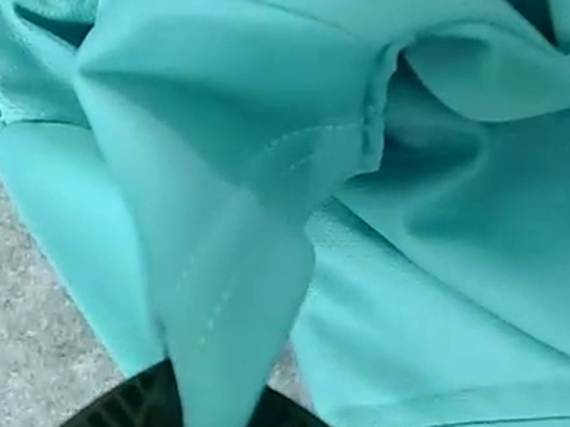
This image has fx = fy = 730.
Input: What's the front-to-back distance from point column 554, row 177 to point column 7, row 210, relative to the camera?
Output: Close to 39 mm.
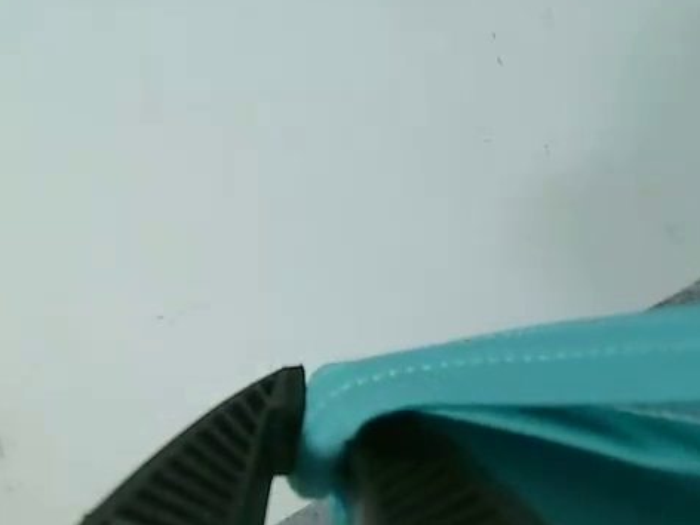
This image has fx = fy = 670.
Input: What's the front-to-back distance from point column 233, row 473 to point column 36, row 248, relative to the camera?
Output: Close to 262 mm.
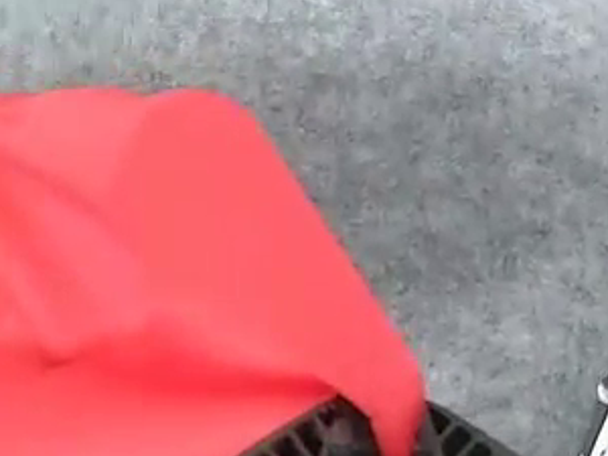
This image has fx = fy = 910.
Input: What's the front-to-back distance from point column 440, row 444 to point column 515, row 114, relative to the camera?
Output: Close to 187 mm.
